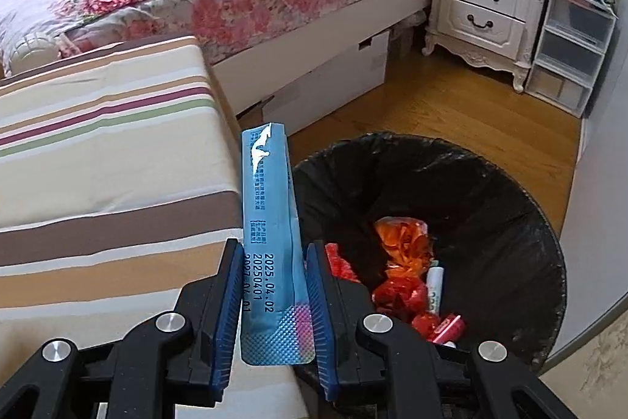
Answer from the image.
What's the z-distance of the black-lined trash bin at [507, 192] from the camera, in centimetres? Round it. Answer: Approximately 32 cm.
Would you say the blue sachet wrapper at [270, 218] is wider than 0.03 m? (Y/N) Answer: N
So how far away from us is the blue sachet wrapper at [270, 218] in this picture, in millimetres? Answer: That's 125 mm.
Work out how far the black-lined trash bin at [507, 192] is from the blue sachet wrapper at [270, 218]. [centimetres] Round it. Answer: Just about 30 cm.
